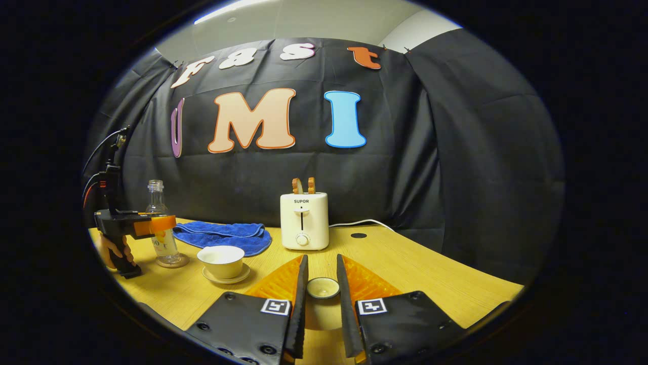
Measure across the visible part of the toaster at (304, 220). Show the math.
True size: about 12.9 cm
Edge pixels: (280, 222), (328, 220)
Size in pixels = sqrt((328 - 280)^2 + (222 - 220)^2) = 48 px
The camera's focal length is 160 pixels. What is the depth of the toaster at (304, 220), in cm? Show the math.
Distance from the camera = focal length * true size / size in pixels = 160 * 12.9 / 48 = 43.0 cm
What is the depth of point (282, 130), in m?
0.614
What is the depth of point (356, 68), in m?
0.648
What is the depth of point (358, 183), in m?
0.646
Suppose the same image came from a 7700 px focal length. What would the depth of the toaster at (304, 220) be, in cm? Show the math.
Distance from the camera = focal length * true size / size in pixels = 7700 * 12.9 / 48 = 2069.4 cm
